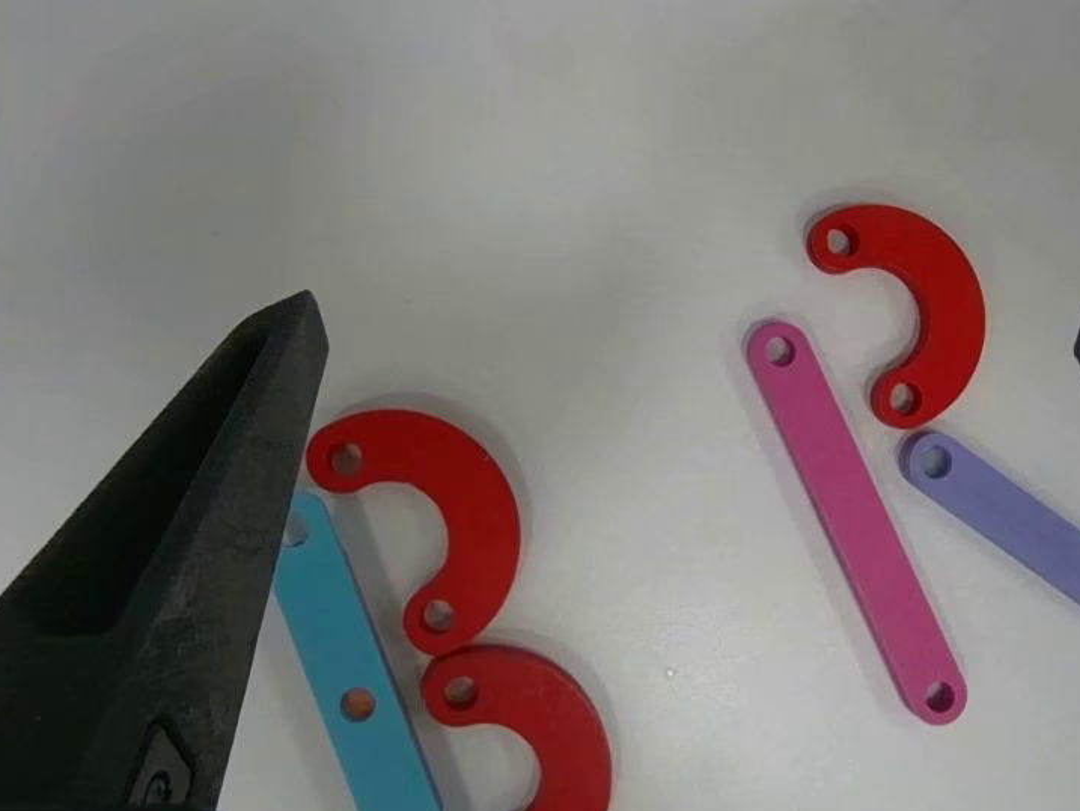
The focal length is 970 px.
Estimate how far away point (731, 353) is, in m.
0.290
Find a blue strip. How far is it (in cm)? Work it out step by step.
Position in the image: (392, 786)
Opposite edges: (319, 712), (394, 684)
Apparent size = sqrt((394 - 319)^2 + (712 - 684)^2) = 80 px
Physical size: about 2.1 cm
Distance = focal length * physical size / apparent size = 970 * 2.1 / 80 = 25.5 cm
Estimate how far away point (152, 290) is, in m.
0.270
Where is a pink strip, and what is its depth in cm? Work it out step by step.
Position in the image: (787, 371)
Opposite edges: (765, 325), (948, 722)
Apparent size = sqrt((948 - 765)^2 + (722 - 325)^2) = 437 px
Physical size: about 13.1 cm
Distance = focal length * physical size / apparent size = 970 * 13.1 / 437 = 29.1 cm
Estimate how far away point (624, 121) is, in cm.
28.9
